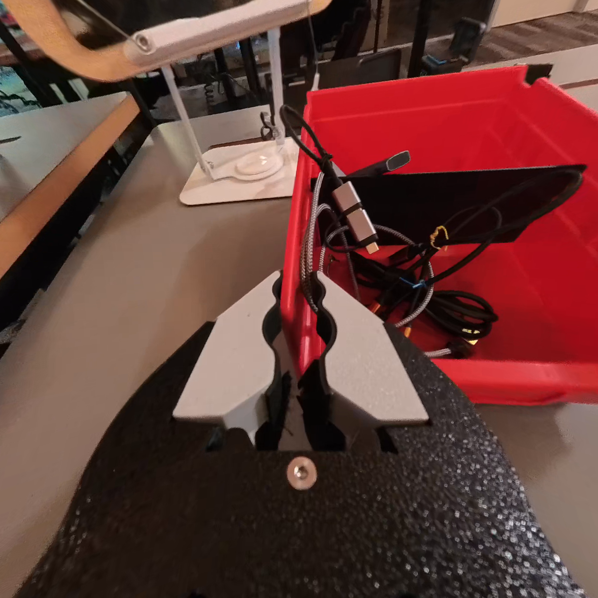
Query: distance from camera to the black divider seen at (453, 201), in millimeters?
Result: 203 millimeters
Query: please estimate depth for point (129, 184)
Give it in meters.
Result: 0.426 meters
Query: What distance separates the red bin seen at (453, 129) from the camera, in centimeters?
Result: 27.6 centimeters
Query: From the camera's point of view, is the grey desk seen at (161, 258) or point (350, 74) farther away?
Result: Point (350, 74)
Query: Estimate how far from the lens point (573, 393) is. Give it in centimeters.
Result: 11.9 centimeters
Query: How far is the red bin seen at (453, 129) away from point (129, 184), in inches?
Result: 18.9 inches
